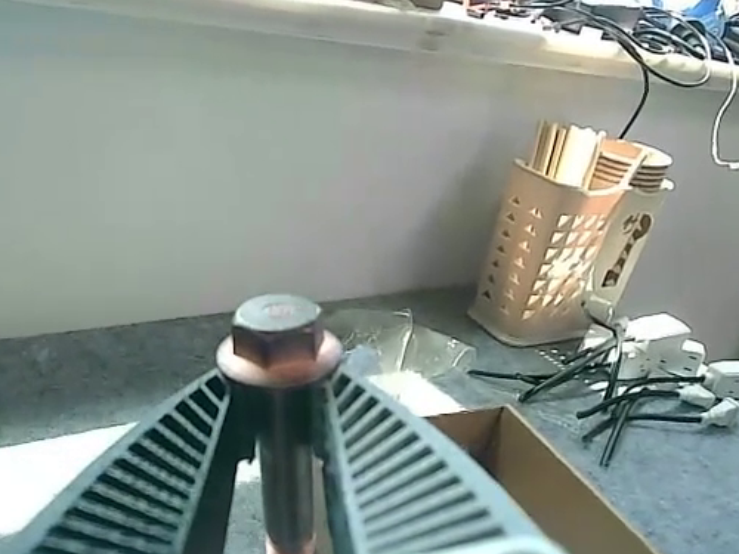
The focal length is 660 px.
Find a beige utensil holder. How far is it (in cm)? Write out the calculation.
Pixel: (552, 226)
Edges: (521, 344), (566, 185)
Size in pixels = √((566 − 521)² + (344 − 185)²) = 165 px
Real size ≈ 15.4 cm
Depth = focal length × real size / size in pixels = 660 × 15.4 / 165 = 61.6 cm
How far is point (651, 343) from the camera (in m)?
0.587
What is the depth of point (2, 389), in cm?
44.5
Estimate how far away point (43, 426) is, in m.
0.420
